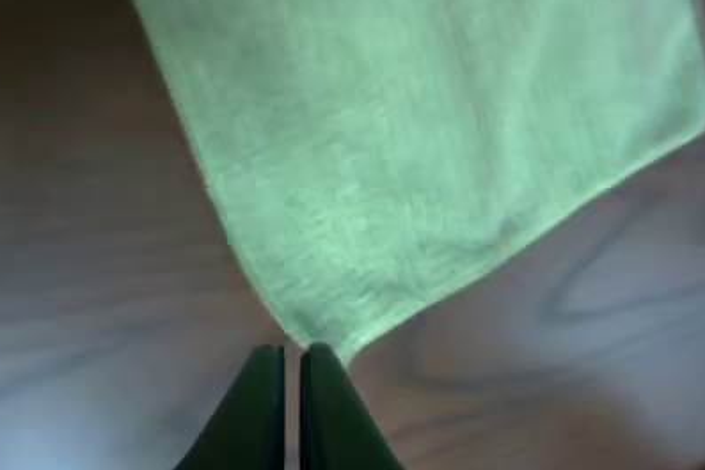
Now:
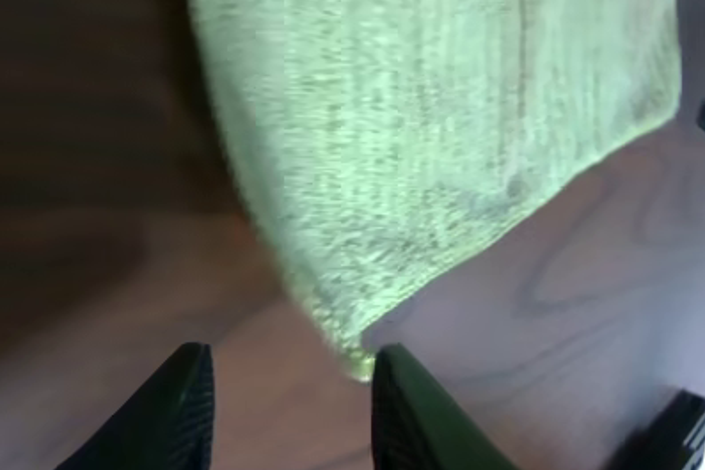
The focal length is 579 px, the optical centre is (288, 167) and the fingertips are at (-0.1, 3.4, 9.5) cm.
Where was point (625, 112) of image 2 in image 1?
[643, 137]
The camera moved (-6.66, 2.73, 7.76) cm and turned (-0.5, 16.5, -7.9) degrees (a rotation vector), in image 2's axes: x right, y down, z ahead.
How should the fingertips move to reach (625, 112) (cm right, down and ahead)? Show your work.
Same point in image 1: (643, 137)
Lens distortion: small
Without the rotation = (643, 137) rotated by (0.5, -16.5, 7.9) degrees = (445, 168)
Parallax in x = 445 - 625 = -180 px
Pixels from centre = 445 - 288 = 157 px
Depth = (focal length * move right - pixels from centre * move ahead) / parallax = (579 * (-6.66) - 157 * 7.76) / (-180) = (-3856.14 - 1218.32) / (-180) = -5074.46 / (-180) = 28.2 cm
Right of the camera ≈ 16.6 cm
Down from the camera ≈ -2.7 cm
Offset = (right, down, depth) - fingertips = (16.6, -2.7, 28.2) - (-0.1, 3.4, 9.5) = (16.7, -6.1, 18.7) cm
Between the fingers? no
